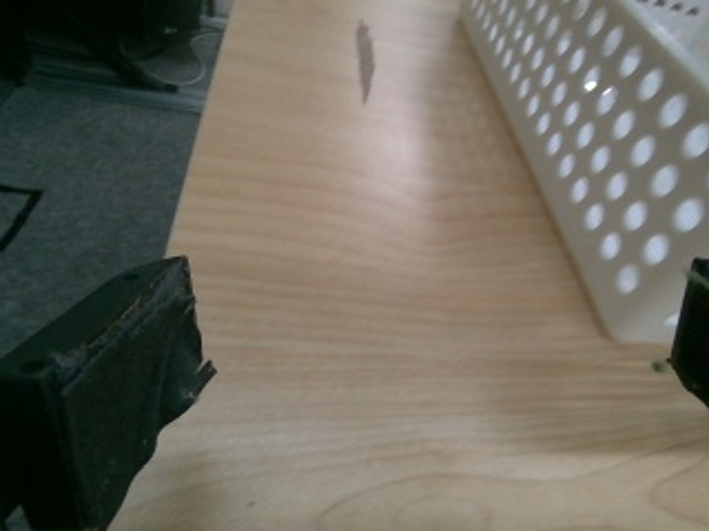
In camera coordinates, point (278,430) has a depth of 12.5 centimeters.
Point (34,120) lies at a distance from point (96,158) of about 17.7 centimeters.
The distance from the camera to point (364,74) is 25.2 centimeters.
